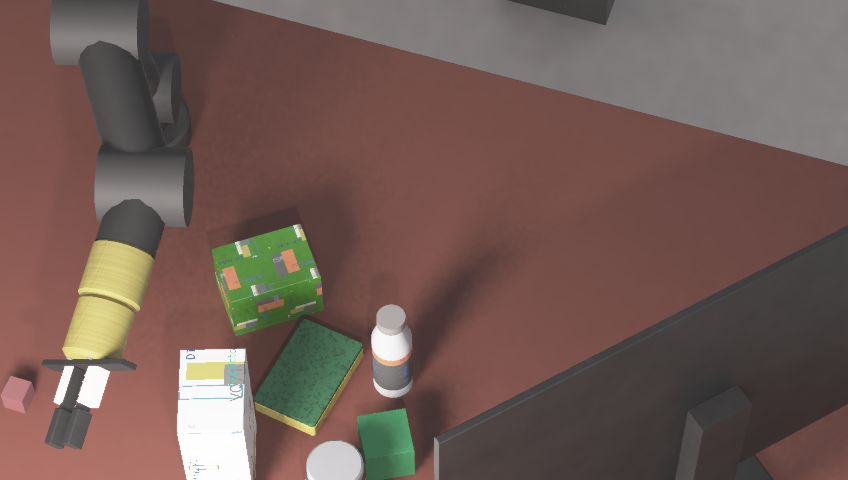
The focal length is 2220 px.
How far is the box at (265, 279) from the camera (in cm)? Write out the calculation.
Actual span ≈ 10.8 cm
Edge pixels: (220, 293), (316, 265)
Span in pixels = √((316 − 220)² + (293 − 265)²) = 100 px
Depth = focal length × actual span / span in pixels = 2220 × 10.8 / 100 = 239.8 cm
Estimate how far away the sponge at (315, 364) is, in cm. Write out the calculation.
Actual span ≈ 11.6 cm
Edge pixels: (281, 421), (335, 332)
Span in pixels = √((335 − 281)² + (421 − 332)²) = 104 px
Depth = focal length × actual span / span in pixels = 2220 × 11.6 / 104 = 247.6 cm
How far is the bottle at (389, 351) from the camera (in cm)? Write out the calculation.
Actual span ≈ 4.2 cm
Edge pixels: (372, 352), (412, 350)
Span in pixels = √((412 − 372)² + (352 − 350)²) = 40 px
Depth = focal length × actual span / span in pixels = 2220 × 4.2 / 40 = 233.1 cm
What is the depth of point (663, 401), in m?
2.010
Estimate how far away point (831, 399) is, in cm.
223.1
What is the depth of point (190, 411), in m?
2.194
